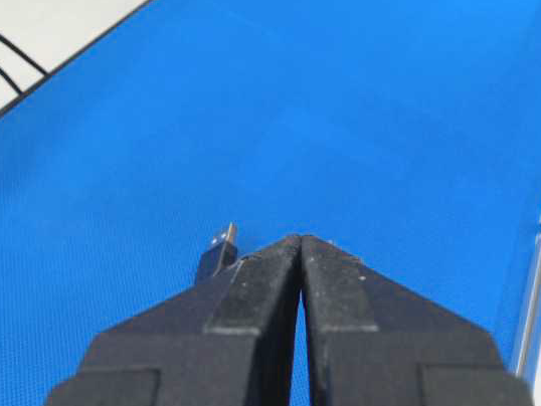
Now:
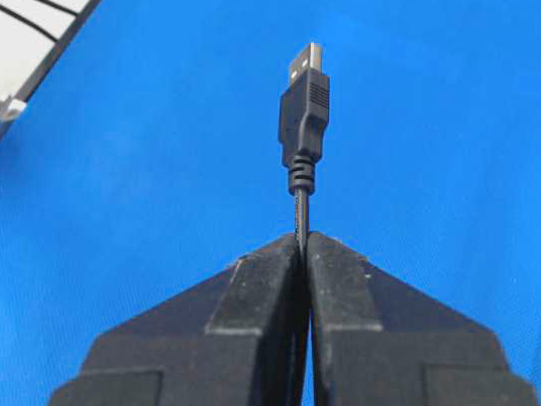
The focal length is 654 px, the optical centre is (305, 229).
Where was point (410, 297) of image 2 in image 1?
on the gripper
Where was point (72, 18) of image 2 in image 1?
[40, 76]
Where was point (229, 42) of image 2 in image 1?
[192, 115]
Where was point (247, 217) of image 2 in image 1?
[187, 267]
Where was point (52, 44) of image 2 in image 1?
[15, 96]
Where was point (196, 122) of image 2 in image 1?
[149, 176]
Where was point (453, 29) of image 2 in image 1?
[402, 136]
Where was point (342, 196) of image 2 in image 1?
hidden
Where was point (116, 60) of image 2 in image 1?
[78, 114]
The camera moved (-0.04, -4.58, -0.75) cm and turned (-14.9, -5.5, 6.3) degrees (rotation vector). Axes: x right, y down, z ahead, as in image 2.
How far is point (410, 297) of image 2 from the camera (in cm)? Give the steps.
Match in image 1: it moves with the camera, so can't triangulate
Depth ≈ 10.8 cm
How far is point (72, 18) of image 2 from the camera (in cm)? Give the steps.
Match in image 1: (40, 76)
Lens distortion: small
Corrected for the turn = (40, 76) rotated by (14.9, 5.5, -6.3) degrees = (64, -80)
Disparity in y = -80 - 18 = -98 px
Pixels from centre = -80 - 229 = -309 px
Depth = (focal length · move down - pixels from centre · move ahead) / disparity = (654 · (-4.58) - (-309) · (-0.75)) / (-98) = (-2995.32 - 231.75) / (-98) = -3227.07 / (-98) = 32.9 cm
